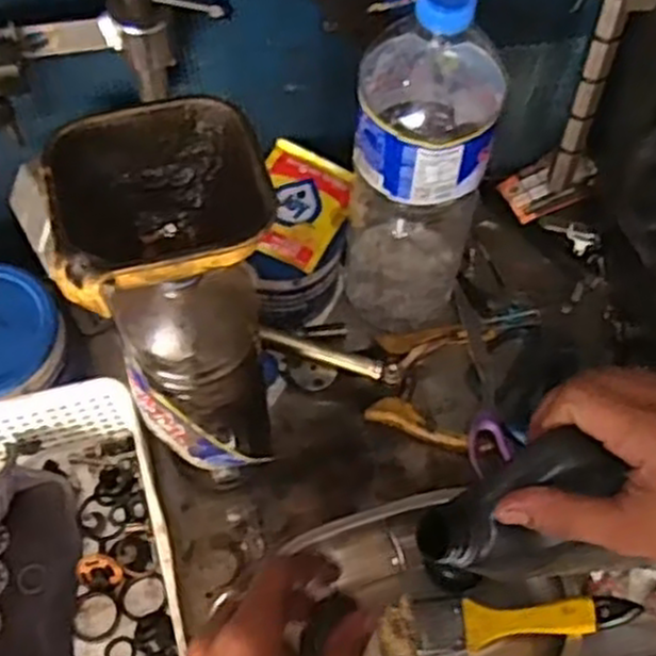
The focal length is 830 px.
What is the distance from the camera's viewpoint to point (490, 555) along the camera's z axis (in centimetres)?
44.6

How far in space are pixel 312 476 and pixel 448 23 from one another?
340 mm

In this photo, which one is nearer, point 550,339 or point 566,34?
point 566,34

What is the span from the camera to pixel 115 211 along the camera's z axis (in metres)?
0.395

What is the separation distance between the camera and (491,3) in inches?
21.90

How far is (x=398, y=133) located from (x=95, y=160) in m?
0.175

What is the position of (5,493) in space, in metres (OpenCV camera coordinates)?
(-0.219, 0.113, 0.568)

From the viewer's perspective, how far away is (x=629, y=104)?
24.13 inches

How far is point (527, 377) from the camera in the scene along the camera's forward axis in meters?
0.672

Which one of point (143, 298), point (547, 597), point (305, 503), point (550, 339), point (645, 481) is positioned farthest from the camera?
point (550, 339)

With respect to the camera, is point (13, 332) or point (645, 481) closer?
point (645, 481)

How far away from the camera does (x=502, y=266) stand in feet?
2.370

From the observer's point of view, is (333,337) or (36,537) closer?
(36,537)

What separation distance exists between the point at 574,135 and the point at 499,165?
0.128m

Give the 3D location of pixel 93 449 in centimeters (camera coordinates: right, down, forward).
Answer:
(-17.3, 9.0, 61.4)

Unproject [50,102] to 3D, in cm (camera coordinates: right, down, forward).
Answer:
(-18.4, -14.9, 56.2)

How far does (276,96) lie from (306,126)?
0.101ft

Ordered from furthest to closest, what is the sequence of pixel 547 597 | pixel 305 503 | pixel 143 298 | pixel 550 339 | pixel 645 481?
pixel 550 339
pixel 305 503
pixel 547 597
pixel 143 298
pixel 645 481

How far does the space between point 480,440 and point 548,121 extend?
28.4 centimetres

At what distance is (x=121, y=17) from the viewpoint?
0.490 metres

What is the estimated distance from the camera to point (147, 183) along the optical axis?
0.398 m

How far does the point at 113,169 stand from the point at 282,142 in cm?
26.8

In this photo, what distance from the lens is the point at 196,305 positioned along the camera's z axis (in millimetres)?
425
